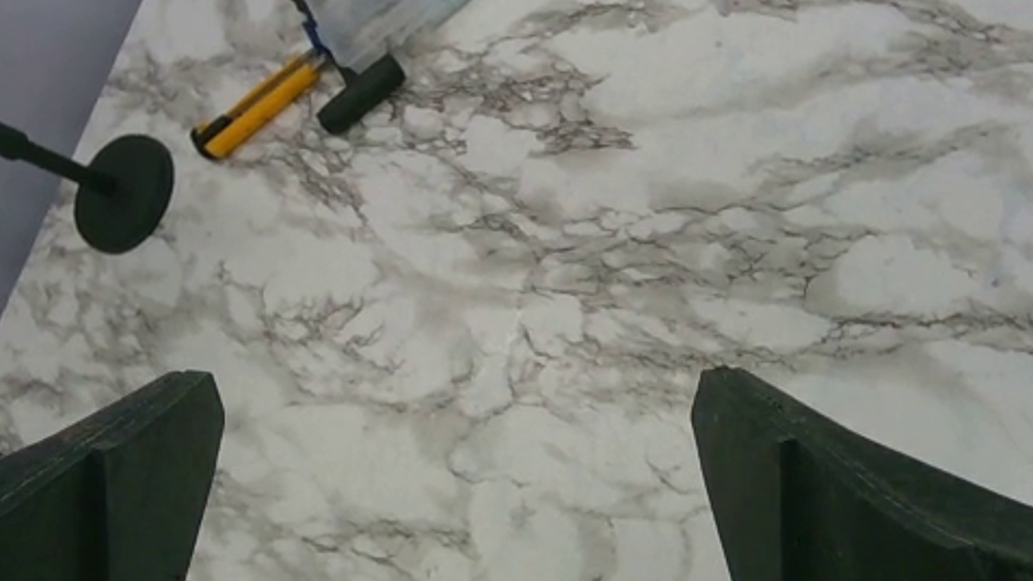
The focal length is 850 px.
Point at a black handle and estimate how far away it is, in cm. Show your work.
Pixel: (370, 87)
Edges: (323, 127), (398, 65)
Apparent size = sqrt((398 - 323)^2 + (127 - 65)^2) = 97 px
Real size ≈ 7.3 cm
Distance from the camera = focal length * real size / apparent size = 850 * 7.3 / 97 = 64.0 cm
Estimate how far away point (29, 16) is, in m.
0.786
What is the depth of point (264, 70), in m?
0.712
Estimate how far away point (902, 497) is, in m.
0.084
